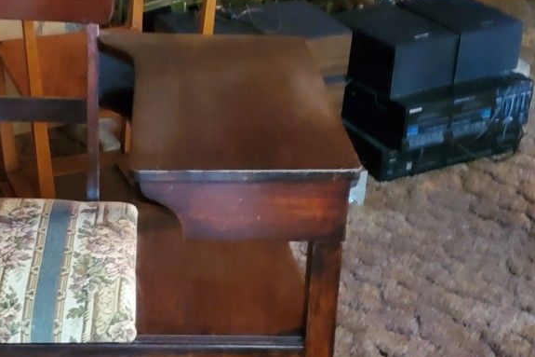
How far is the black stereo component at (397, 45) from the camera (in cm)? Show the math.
Opposite edges: (350, 51), (456, 51)
Real size: about 26.5 cm
Size in the image = 456 - 350 = 106 px
Focal length: about 950 px
Distance from the camera = focal length * real size / size in the image = 950 * 26.5 / 106 = 237.5 cm
